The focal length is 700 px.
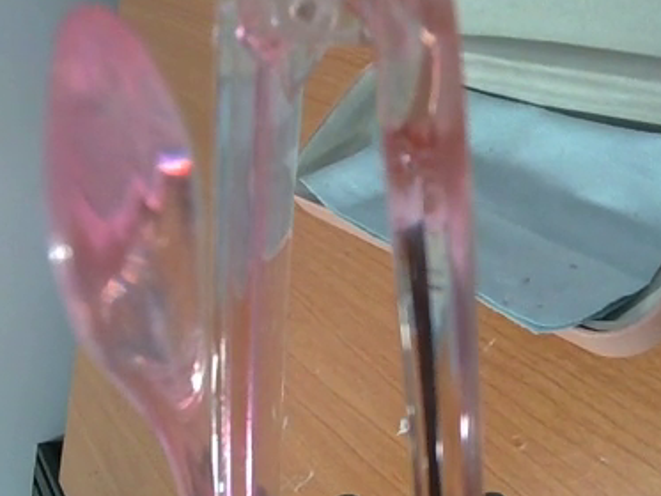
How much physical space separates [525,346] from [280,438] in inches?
6.55

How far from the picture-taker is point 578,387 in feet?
0.68

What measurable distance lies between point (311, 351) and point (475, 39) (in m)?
0.17

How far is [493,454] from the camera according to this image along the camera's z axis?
0.774ft

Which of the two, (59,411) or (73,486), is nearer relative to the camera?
(73,486)

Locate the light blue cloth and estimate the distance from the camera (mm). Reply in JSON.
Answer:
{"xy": [550, 209], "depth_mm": 193}

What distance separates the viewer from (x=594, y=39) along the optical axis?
0.648ft

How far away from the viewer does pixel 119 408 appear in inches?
21.78

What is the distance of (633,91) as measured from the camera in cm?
18.1

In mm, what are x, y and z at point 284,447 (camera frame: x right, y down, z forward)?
(-23, 101, 350)

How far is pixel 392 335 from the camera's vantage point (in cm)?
28.5

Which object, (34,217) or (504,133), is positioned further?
(34,217)

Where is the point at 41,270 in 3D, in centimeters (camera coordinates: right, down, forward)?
(-26.9, 2.2, 68.0)

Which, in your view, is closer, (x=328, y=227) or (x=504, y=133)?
(x=504, y=133)

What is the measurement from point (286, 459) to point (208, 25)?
0.855ft

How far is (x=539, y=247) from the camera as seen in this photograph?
184 mm

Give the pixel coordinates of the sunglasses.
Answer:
[426,309]

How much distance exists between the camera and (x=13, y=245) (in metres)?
0.66
